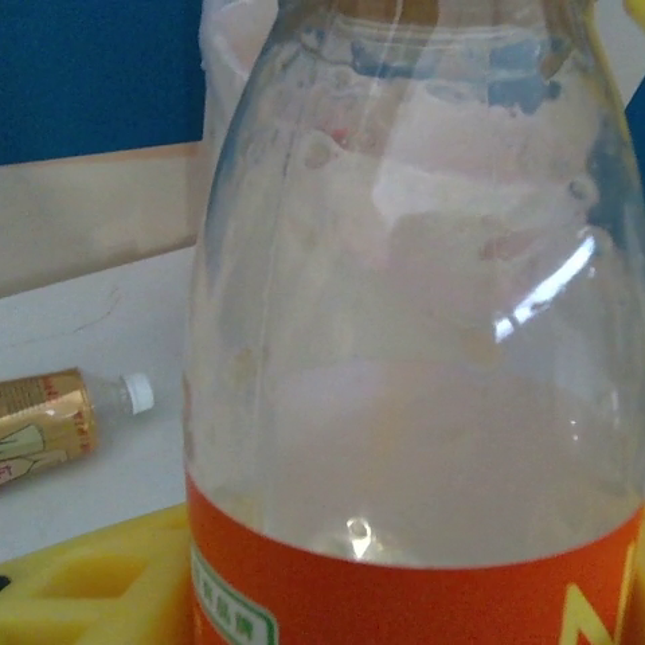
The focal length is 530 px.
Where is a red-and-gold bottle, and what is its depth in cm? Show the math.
Pixel: (32, 421)
Endpoints: (46, 374), (62, 463)
Apparent span = √((62 - 46)² + (463 - 374)²) = 90 px
Real span ≈ 6.4 cm
Distance = focal length × real span / apparent span = 530 × 6.4 / 90 = 37.7 cm
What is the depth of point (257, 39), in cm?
37.1
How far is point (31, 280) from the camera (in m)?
0.501
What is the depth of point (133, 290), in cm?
53.4
